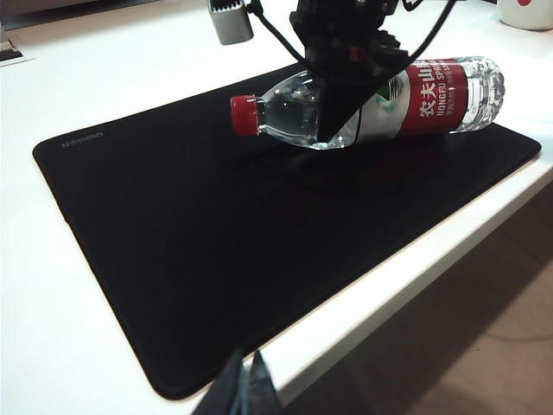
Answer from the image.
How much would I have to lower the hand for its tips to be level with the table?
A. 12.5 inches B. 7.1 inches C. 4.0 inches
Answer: C
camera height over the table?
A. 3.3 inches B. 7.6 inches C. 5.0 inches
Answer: B
